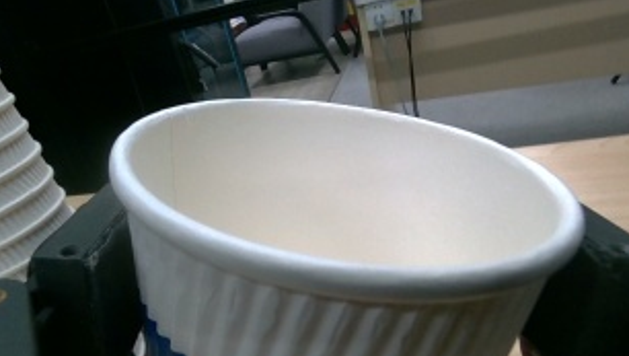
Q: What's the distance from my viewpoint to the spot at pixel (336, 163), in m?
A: 0.129
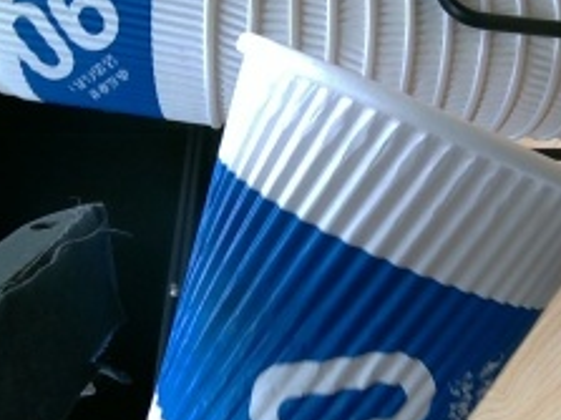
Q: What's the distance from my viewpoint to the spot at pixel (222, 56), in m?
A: 0.209
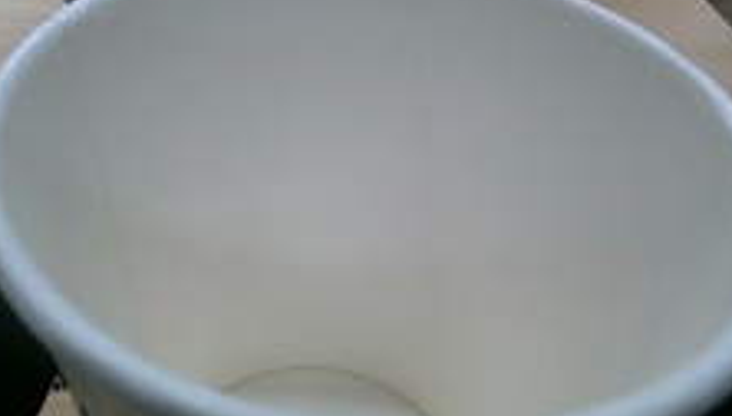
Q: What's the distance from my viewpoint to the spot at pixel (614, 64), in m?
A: 0.080
